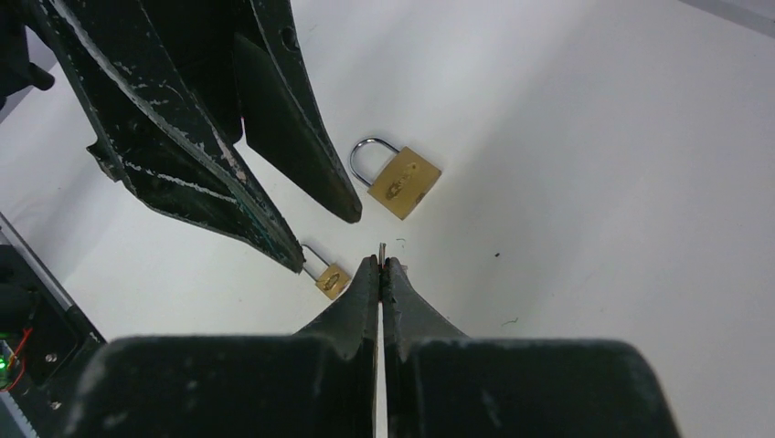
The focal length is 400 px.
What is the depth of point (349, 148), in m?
0.462
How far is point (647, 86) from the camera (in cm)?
41.2
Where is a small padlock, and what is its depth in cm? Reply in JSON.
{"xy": [399, 187], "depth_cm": 42.5}
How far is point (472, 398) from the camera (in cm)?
3.1
